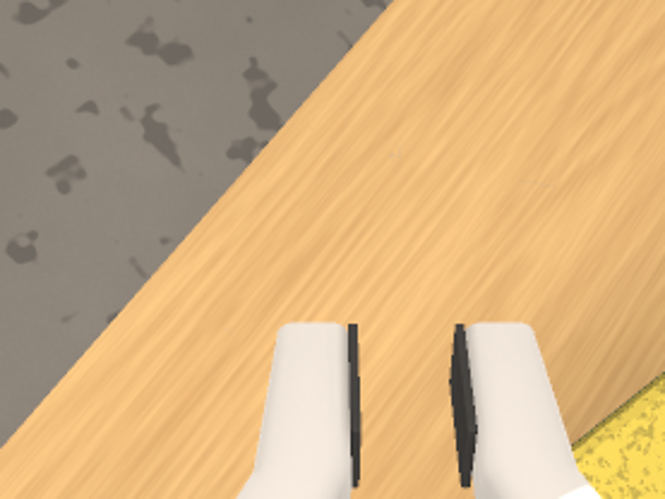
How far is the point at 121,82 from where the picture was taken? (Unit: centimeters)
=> Maybe 27.6 cm.
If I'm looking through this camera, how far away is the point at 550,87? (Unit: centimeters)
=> Somewhere near 29.1 cm.
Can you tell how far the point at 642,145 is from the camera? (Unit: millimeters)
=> Close to 289 mm.
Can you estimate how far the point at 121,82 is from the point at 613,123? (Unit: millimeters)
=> About 115 mm apart.
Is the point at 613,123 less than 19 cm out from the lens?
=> no
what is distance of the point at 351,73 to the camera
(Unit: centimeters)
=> The depth is 28.4 cm.
